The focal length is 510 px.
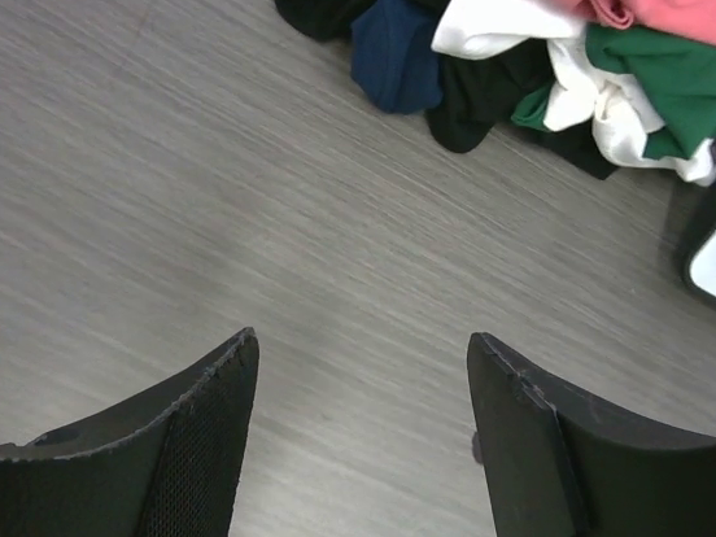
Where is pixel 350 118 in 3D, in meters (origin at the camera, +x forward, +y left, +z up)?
(0.365, 0.005, 0.106)

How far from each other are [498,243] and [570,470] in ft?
1.01

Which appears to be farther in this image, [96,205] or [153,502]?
[96,205]

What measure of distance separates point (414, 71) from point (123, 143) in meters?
0.19

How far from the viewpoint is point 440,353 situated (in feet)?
1.13

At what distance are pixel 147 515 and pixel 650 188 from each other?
1.476 feet

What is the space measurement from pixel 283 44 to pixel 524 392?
334mm

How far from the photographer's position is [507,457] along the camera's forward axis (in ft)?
0.35

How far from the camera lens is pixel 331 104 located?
363 millimetres

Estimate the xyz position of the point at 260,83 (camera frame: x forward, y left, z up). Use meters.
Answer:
(0.354, 0.067, 0.126)

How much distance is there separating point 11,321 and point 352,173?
0.734 feet

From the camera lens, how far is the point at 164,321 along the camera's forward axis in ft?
1.01

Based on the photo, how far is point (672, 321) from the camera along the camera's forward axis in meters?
0.39

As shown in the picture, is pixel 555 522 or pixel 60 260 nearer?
pixel 555 522

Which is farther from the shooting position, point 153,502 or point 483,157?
point 483,157

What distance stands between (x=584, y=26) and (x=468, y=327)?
7.74 inches

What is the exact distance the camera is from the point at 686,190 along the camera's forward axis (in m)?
0.42

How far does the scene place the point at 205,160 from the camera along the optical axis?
33.5 centimetres

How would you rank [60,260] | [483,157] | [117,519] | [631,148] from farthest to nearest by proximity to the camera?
[483,157] > [631,148] > [60,260] > [117,519]

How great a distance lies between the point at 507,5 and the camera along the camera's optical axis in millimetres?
273

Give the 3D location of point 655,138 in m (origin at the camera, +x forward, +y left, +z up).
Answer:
(0.322, -0.193, 0.084)

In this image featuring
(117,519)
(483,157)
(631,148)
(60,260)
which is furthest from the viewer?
(483,157)

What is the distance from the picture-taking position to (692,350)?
1.289 feet
